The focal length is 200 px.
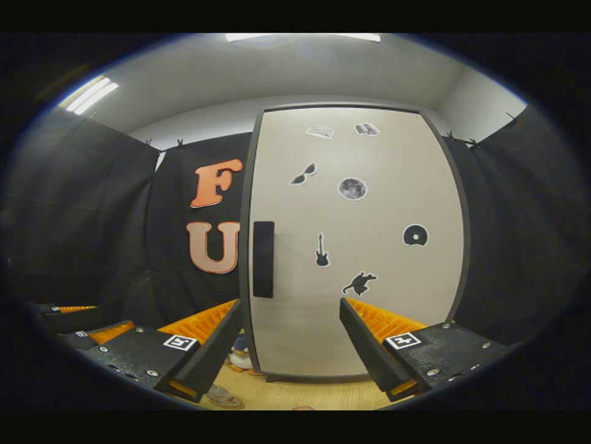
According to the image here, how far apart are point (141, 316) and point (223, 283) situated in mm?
690

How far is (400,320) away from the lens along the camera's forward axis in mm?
92

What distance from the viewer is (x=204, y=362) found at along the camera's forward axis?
0.195ft

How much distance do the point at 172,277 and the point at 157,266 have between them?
109mm

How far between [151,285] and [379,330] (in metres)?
1.187

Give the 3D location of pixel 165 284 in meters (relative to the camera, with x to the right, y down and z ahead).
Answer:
(-0.721, 0.389, 0.864)

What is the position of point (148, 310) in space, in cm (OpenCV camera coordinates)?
(-87.7, 59.1, 80.9)

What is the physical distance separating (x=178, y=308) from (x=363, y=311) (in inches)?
45.01

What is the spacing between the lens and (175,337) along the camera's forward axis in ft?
0.216

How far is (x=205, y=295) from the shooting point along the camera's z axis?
84.4cm

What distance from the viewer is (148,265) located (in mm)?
850

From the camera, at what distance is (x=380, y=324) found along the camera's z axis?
9.4 centimetres

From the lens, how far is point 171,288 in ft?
2.858

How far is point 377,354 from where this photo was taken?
66mm
